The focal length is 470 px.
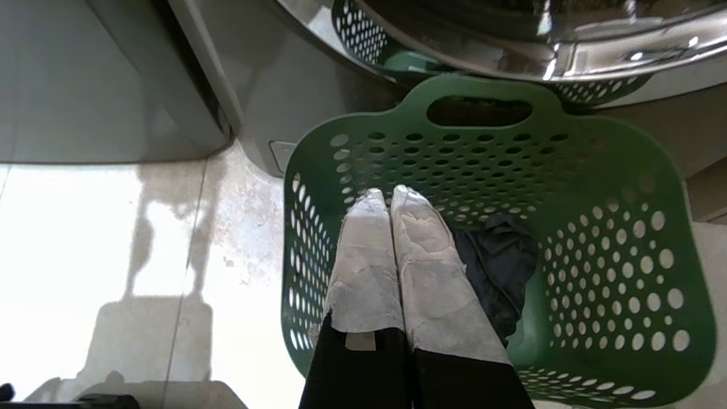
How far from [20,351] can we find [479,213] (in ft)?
2.29

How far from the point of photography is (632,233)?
522 millimetres

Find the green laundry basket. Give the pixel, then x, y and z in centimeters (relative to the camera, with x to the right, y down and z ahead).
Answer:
[608, 250], at (28.5, 5.4, 55.8)

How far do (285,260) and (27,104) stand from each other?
1.374ft

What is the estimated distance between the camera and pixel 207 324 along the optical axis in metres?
0.68

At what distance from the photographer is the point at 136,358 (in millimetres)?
665

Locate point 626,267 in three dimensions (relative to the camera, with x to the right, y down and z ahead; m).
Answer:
(0.292, 0.070, 0.531)

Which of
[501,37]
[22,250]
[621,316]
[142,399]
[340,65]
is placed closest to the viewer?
[501,37]

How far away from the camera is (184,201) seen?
2.459 feet

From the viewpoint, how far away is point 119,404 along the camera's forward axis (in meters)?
0.55

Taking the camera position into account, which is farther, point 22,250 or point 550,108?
point 22,250

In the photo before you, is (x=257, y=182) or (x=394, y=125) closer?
(x=394, y=125)

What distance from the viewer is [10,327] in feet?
2.23

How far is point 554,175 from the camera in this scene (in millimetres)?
574

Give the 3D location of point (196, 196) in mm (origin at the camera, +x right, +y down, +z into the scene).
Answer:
(-269, -13, 753)

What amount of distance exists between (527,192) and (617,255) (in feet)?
0.43

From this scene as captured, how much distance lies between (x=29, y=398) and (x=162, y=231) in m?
0.29

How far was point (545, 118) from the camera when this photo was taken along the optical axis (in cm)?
46.8
